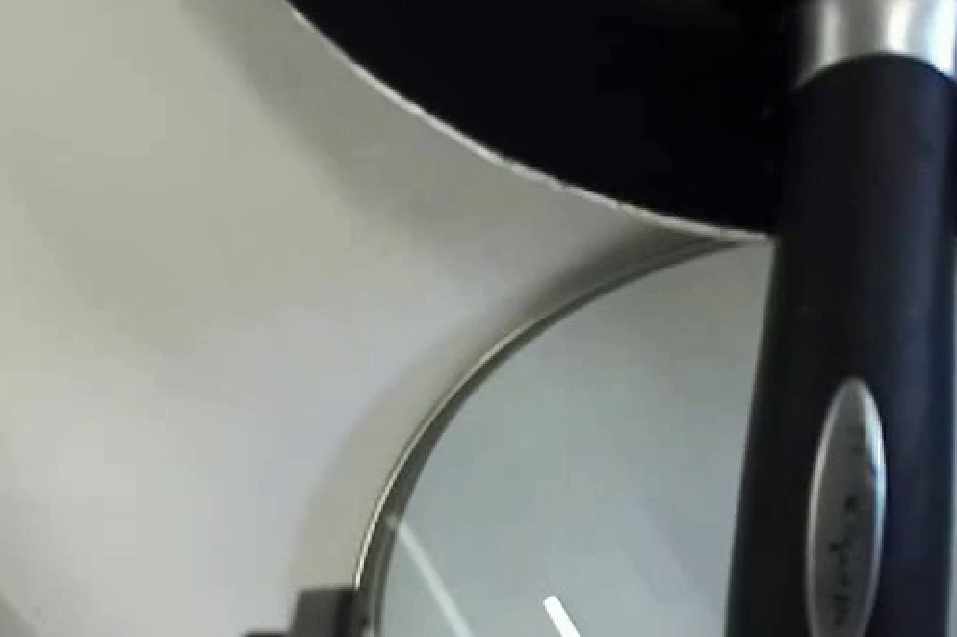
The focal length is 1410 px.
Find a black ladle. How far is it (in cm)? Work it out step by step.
Location: (861, 305)
Endpoints: (757, 364), (955, 367)
Span in the image = √((955 − 757)² + (367 − 364)²) = 198 px
Physical span ≈ 2.6 cm
Distance from the camera = focal length × physical span ÷ span in the image = 1410 × 2.6 ÷ 198 = 18.5 cm
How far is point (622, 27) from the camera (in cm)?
28.6
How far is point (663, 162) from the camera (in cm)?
25.2
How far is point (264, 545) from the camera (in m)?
0.37
